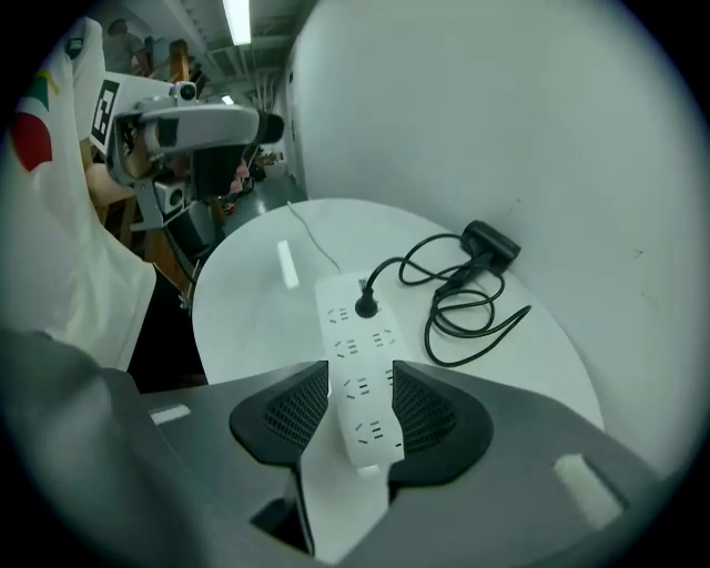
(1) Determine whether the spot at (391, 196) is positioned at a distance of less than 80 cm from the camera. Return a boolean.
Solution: true
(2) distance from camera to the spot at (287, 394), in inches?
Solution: approx. 2.5 in
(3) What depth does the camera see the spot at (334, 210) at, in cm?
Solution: approx. 42.2 cm
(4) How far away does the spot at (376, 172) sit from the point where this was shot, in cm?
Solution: approx. 63.2 cm
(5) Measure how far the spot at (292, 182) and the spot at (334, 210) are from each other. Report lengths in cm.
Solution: approx. 276.9 cm
